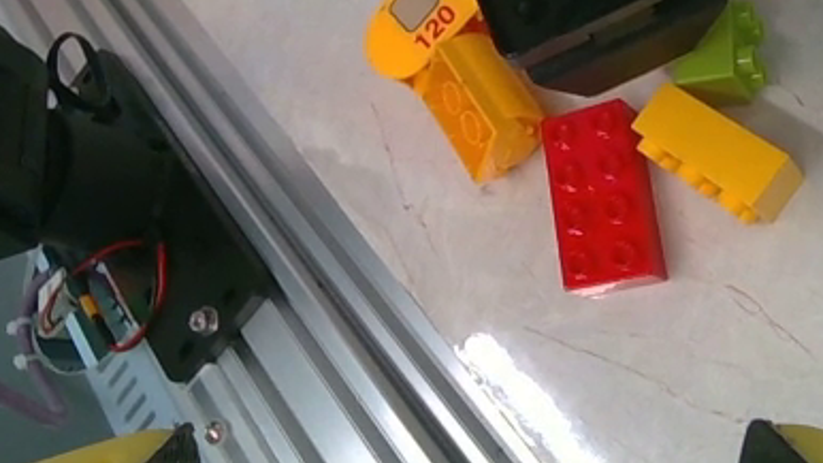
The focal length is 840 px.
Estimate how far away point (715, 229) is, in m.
0.29
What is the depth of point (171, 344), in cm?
39.0
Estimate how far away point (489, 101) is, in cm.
30.6
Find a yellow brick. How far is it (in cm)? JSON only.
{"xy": [717, 152], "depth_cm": 26.0}
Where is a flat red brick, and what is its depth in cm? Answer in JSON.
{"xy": [604, 195], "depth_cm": 29.0}
